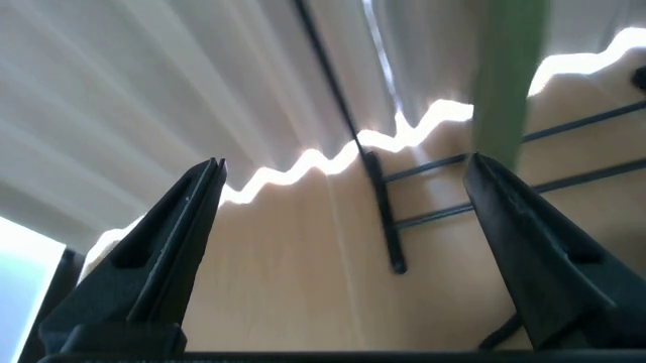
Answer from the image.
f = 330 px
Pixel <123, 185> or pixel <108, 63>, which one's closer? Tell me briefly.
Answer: Pixel <108, 63> is nearer the lens.
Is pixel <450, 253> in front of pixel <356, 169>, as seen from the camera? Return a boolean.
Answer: True
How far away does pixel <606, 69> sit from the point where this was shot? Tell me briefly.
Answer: 0.904m from the camera.
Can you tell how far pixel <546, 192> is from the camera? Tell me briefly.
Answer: 0.813m or so.
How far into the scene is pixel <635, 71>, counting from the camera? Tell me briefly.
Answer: Pixel <635, 71> sits about 0.874m away.
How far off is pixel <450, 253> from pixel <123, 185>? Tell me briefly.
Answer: Estimated: 1.045m.
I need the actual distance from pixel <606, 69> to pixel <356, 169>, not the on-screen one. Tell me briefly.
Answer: Roughly 0.744m in a straight line.
